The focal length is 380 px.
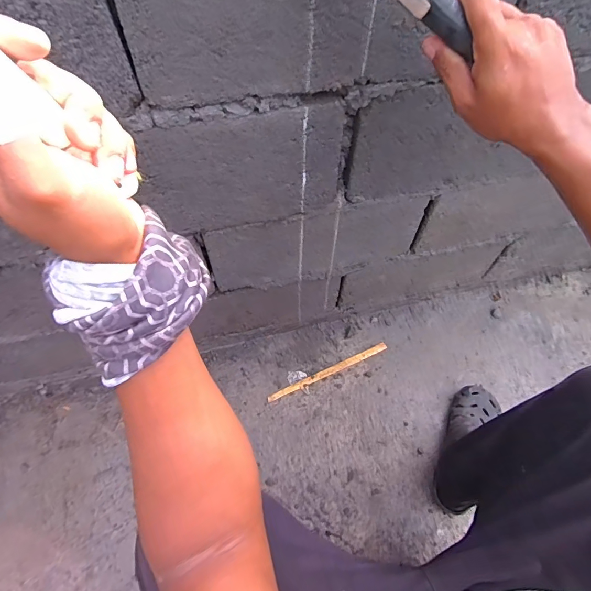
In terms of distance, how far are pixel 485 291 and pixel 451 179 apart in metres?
0.567

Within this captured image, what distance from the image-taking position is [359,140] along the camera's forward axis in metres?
0.521

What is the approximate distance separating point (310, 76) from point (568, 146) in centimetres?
26.2

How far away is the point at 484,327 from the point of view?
105.5 centimetres

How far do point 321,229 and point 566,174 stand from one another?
0.390m

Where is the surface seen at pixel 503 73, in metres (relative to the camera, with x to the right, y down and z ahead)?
(0.167, -0.178, 0.304)

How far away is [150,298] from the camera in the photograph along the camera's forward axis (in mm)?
215

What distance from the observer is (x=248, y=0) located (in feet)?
1.120

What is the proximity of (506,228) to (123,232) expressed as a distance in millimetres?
877

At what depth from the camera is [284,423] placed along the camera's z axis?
916 millimetres

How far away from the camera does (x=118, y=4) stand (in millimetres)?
324

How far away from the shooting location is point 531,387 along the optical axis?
38.74 inches

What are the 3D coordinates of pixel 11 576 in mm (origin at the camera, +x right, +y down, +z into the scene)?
(-566, 560, 754)

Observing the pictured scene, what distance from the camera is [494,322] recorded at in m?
1.063

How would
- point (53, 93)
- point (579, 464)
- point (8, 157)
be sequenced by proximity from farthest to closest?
point (579, 464) > point (53, 93) > point (8, 157)

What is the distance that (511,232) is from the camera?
0.880 meters

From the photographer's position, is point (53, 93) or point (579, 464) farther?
point (579, 464)

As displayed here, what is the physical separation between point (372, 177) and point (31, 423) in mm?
943

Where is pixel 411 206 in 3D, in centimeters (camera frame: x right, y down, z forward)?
(20.8, -16.0, 68.0)

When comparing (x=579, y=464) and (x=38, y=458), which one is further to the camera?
(x=38, y=458)

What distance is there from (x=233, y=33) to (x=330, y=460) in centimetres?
82.8

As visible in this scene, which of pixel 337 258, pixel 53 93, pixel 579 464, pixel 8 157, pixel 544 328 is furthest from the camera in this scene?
pixel 544 328

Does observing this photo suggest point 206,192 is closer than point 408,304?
Yes
